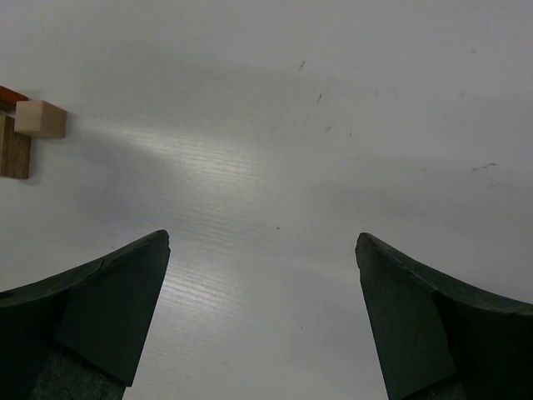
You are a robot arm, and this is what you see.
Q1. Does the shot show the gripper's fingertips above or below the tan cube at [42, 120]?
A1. The gripper's fingertips appear below the tan cube at [42, 120] in the shot.

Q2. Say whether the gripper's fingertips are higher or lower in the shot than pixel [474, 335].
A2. The gripper's fingertips are higher in the shot.

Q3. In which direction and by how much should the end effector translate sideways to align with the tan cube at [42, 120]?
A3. 8.4 in left, approximately.

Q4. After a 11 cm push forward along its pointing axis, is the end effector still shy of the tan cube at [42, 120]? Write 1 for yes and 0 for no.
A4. 1

